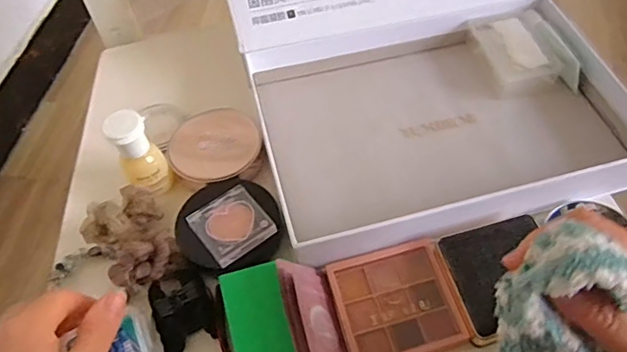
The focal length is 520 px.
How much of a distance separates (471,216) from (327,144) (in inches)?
5.36

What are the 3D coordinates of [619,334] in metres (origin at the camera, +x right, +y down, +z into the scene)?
(0.129, 0.067, 0.206)

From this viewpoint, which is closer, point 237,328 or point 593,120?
point 237,328

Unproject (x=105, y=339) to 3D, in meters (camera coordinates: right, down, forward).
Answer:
(-0.118, 0.094, 0.306)

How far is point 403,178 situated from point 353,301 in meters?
0.116

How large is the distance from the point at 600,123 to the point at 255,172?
29.4 centimetres

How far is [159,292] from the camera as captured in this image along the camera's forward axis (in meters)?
0.358

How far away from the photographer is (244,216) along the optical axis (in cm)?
36.4

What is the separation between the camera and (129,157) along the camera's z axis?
1.260 ft

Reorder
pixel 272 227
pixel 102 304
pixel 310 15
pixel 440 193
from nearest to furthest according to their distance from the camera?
pixel 102 304, pixel 272 227, pixel 440 193, pixel 310 15

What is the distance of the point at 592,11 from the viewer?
114.4 cm

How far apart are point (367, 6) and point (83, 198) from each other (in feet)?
0.944

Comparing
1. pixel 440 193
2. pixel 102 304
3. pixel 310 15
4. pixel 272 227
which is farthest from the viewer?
pixel 310 15

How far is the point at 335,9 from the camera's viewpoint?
449 millimetres

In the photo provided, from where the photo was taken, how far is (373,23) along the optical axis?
18.00 inches

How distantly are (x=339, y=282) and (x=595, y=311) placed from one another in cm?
17.9

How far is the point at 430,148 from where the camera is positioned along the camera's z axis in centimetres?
42.4

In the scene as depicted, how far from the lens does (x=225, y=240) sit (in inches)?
13.97

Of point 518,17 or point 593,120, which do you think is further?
point 518,17

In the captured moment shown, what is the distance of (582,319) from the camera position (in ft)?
0.693

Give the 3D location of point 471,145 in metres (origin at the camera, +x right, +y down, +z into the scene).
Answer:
(0.133, -0.025, 0.421)

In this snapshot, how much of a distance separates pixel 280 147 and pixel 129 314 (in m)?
0.170

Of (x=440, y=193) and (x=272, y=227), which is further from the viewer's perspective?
(x=440, y=193)
